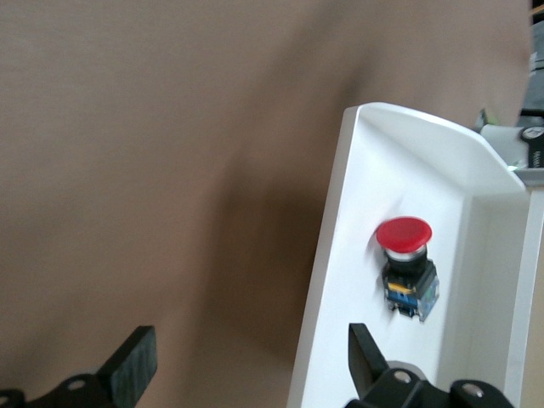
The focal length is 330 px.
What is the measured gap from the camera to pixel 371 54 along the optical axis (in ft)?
1.59

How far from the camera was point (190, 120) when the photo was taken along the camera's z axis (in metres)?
0.29

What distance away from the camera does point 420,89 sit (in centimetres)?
60.4

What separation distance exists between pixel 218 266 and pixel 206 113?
0.15 meters

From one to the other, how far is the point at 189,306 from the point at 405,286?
0.644 feet

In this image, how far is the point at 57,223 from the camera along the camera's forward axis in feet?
0.76

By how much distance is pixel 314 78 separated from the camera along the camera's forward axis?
403 millimetres

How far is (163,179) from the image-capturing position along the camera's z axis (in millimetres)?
282

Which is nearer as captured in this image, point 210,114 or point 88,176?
point 88,176

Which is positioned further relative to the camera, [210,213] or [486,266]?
[486,266]

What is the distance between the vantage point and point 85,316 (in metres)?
0.25

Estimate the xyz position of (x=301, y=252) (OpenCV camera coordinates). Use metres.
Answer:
(0.034, 0.056, 0.414)

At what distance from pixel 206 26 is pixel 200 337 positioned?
0.29 metres

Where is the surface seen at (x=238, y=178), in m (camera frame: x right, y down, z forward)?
(-0.037, -0.029, 0.337)

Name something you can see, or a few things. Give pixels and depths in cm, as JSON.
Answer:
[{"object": "button", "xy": [405, 263], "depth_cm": 27.4}]

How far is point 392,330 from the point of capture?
30.2cm

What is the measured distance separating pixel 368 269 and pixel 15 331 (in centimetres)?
26.2

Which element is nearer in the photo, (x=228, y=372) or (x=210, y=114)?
(x=210, y=114)
